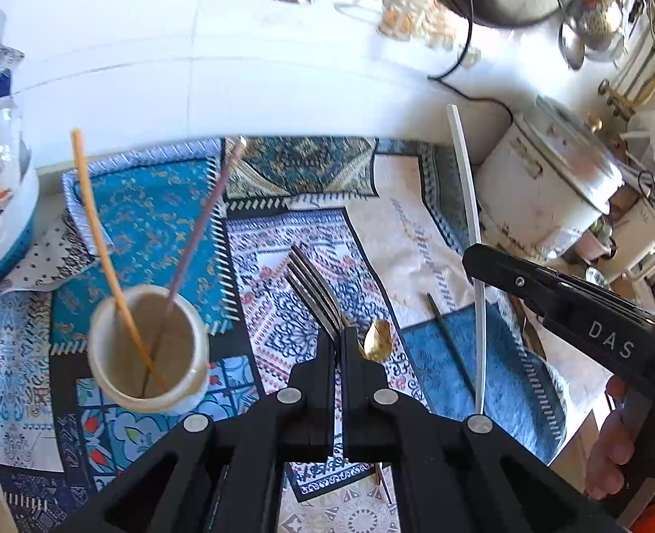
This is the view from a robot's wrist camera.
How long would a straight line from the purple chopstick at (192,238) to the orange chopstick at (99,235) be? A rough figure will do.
7 cm

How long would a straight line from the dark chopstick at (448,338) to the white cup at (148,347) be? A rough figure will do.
34 cm

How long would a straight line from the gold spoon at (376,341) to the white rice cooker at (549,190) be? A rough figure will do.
37 cm

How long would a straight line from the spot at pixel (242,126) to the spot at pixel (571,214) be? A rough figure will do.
53 cm

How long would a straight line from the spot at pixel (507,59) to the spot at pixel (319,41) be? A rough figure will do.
33 cm

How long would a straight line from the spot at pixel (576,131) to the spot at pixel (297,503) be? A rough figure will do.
60 cm

